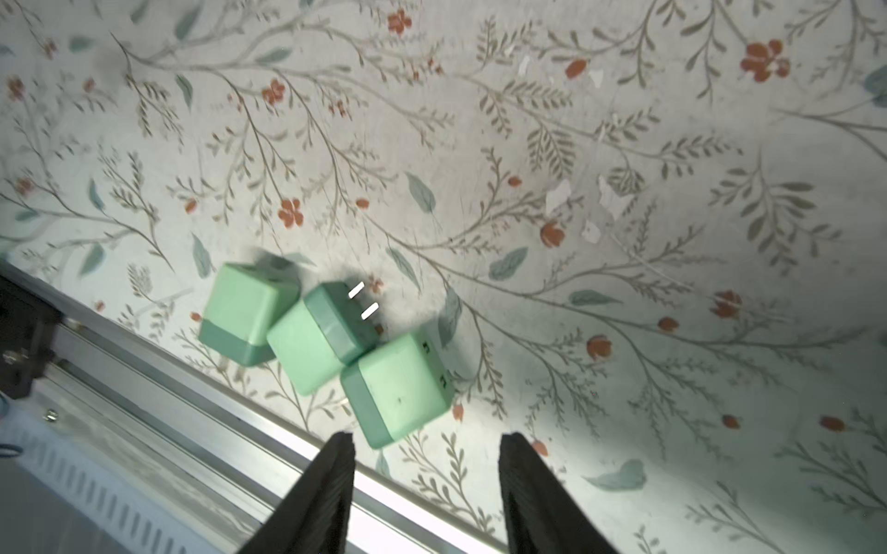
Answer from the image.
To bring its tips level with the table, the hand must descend 75 mm.
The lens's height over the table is 169 mm.
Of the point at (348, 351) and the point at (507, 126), the point at (348, 351) is higher.
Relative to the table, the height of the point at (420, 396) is 26 mm.
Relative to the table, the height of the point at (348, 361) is 25 mm.
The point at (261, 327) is 25 mm above the table.
